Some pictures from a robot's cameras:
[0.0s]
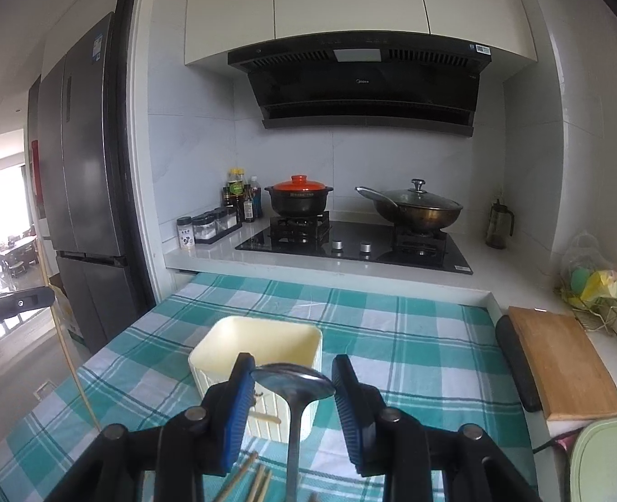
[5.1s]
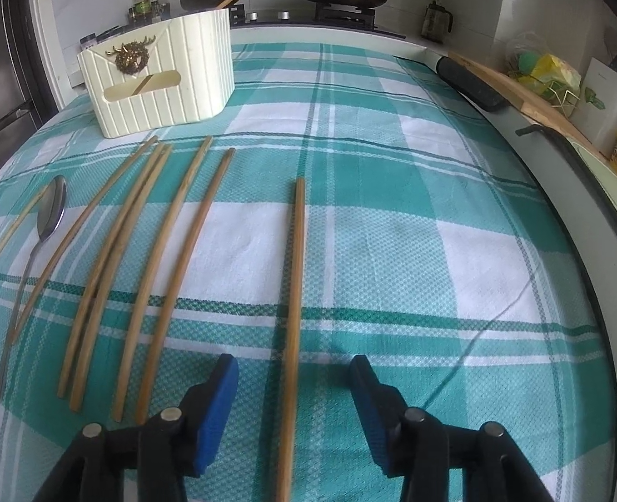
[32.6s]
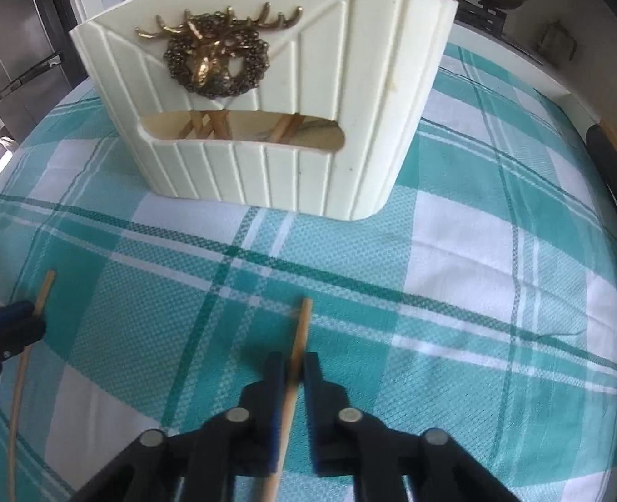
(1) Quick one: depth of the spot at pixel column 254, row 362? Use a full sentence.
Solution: The distance from the camera to the spot at pixel column 254, row 362 is 0.119 m.
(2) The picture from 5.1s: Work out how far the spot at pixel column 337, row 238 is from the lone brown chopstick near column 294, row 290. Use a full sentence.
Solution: The real-world distance between the spot at pixel column 337, row 238 and the lone brown chopstick near column 294, row 290 is approximately 0.045 m.
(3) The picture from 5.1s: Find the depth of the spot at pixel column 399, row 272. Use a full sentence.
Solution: By my estimate, the spot at pixel column 399, row 272 is 0.155 m from the camera.
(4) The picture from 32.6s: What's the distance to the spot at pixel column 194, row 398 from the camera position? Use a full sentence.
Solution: The depth of the spot at pixel column 194, row 398 is 0.109 m.
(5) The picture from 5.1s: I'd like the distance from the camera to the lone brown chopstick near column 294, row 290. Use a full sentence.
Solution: Relative to the camera, the lone brown chopstick near column 294, row 290 sits at a depth of 0.144 m.
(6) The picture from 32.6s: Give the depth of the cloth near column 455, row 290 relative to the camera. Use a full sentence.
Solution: Along the camera's viewing axis, the cloth near column 455, row 290 is 0.141 m out.
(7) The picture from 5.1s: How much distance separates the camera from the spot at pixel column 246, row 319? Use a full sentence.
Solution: Relative to the camera, the spot at pixel column 246, row 319 sits at a depth of 0.133 m.
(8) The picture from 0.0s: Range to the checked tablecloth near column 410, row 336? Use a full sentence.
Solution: Along the camera's viewing axis, the checked tablecloth near column 410, row 336 is 0.551 m out.
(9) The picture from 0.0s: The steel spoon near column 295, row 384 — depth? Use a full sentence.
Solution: From where the picture was taken, the steel spoon near column 295, row 384 is about 0.106 m away.
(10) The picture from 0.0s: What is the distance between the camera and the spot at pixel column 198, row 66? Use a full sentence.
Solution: The estimated depth of the spot at pixel column 198, row 66 from the camera is 0.901 m.
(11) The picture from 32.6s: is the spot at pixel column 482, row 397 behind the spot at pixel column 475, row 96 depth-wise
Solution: no
